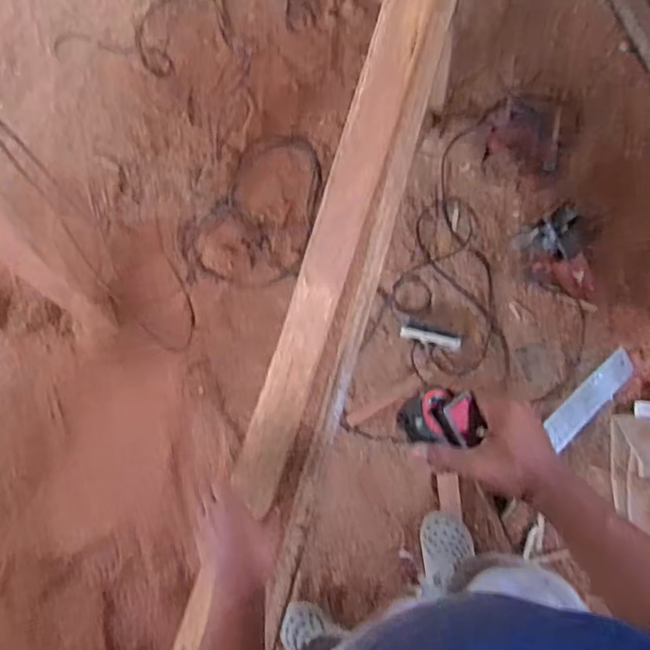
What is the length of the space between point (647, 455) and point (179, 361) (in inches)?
47.34

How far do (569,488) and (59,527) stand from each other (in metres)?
1.345

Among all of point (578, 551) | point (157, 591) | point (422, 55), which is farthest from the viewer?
point (157, 591)

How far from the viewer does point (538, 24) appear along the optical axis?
189.0 centimetres

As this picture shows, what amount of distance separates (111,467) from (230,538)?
36.89 inches

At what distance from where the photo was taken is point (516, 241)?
5.772ft

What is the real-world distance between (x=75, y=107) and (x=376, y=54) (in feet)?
3.831

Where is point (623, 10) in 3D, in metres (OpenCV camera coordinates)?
(0.901, -0.950, 1.931)

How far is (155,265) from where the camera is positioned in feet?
5.600

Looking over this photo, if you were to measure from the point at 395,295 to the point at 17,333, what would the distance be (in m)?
1.010

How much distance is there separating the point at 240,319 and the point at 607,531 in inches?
49.40

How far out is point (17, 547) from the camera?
5.018 feet

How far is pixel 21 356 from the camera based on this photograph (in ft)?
5.473

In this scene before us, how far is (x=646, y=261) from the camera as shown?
176.0 cm

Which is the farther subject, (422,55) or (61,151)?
(61,151)

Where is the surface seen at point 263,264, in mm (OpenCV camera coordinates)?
(-169, -166, 1741)

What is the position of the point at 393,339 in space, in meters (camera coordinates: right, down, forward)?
(0.181, 0.039, 1.689)

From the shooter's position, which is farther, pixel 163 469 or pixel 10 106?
pixel 10 106

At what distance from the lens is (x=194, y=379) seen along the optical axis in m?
1.633

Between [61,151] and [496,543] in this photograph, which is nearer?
[496,543]

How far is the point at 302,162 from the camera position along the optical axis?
5.979 ft

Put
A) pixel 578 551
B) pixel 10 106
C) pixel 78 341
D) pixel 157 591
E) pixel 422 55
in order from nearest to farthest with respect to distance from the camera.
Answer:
pixel 578 551 < pixel 422 55 < pixel 157 591 < pixel 78 341 < pixel 10 106

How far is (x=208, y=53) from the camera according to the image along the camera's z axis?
189.5 cm
